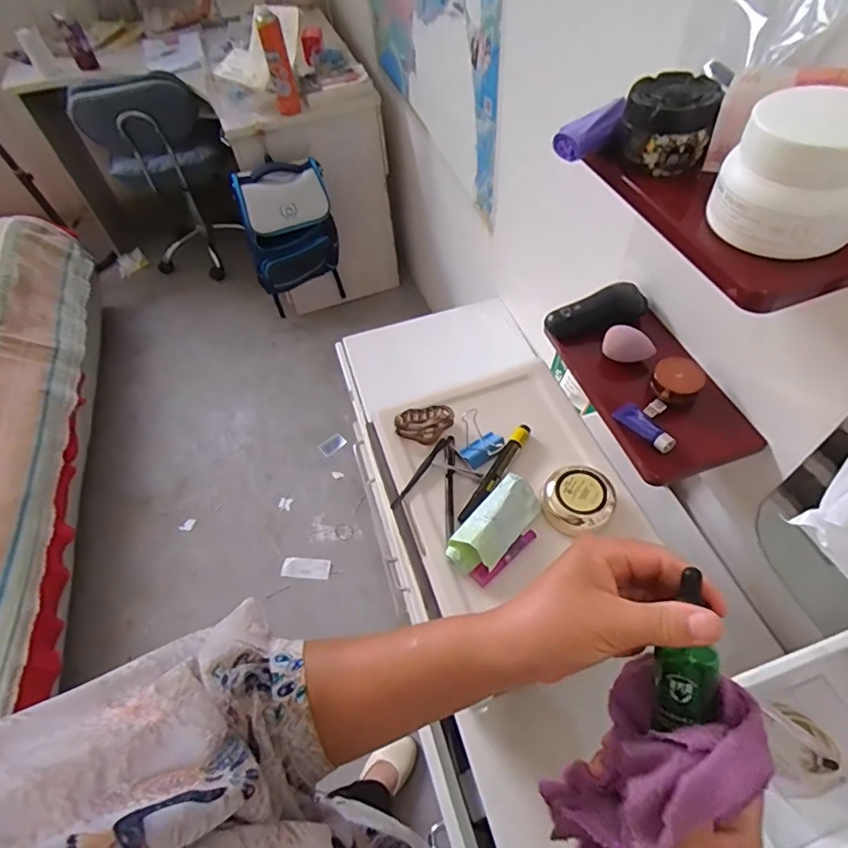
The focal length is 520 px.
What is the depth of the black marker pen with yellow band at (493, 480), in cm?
56.4
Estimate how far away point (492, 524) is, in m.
0.502
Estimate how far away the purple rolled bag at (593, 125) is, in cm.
43.2
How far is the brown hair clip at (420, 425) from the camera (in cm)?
60.7
